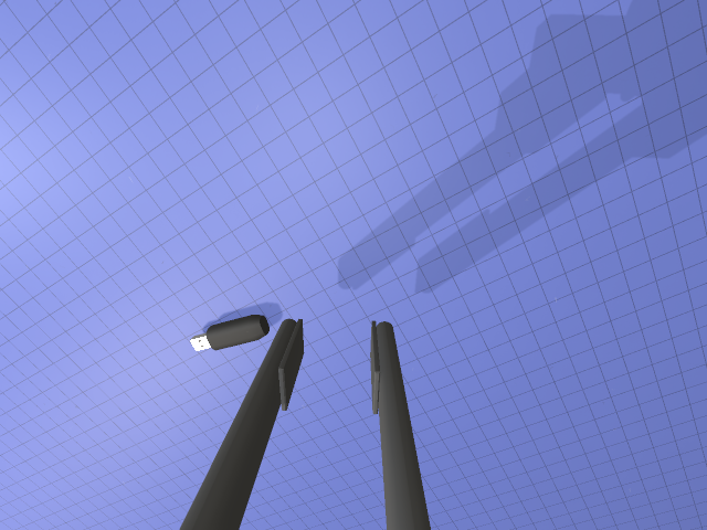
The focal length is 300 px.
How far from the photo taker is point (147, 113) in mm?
143

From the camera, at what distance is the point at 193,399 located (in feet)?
0.66

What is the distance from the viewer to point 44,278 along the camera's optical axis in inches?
6.92

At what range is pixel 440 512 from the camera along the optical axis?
0.739ft

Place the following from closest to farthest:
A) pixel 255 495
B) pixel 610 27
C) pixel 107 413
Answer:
pixel 610 27, pixel 107 413, pixel 255 495

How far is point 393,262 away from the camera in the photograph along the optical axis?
16.2 centimetres

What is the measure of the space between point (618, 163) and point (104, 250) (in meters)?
0.27

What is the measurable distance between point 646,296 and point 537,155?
0.10 meters

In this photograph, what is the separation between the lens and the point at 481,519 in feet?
0.74

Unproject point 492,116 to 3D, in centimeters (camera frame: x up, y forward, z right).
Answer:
(6.9, 13.7, 6.4)

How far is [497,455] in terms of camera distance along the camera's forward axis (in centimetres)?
20.4

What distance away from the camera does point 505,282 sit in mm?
163

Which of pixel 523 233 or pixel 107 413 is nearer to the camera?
pixel 523 233

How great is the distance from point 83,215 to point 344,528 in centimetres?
28.6

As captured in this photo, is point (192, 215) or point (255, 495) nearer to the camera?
point (192, 215)

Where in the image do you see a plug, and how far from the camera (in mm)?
(232,332), 167 mm

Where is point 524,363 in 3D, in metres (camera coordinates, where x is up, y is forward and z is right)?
(-0.060, 0.179, 0.103)

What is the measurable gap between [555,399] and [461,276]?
0.348 ft
